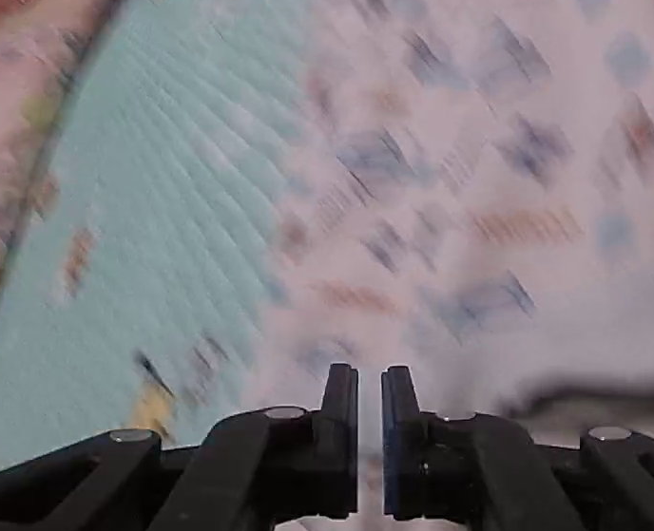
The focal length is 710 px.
**Question:** what is distance of point x=32, y=188 to the camera
(1) 1168 mm (2) 1688 mm
**Answer:** 1

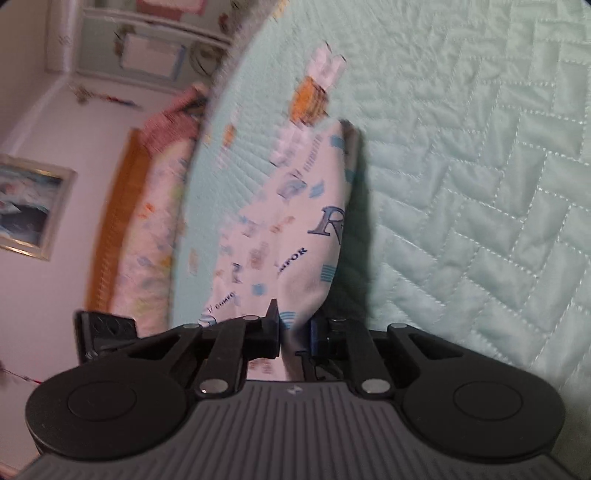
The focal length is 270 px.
**Question:** what is distance of point x=357, y=195 to the camera
(1) 246 mm (2) 351 mm (3) 173 mm
**Answer:** 3

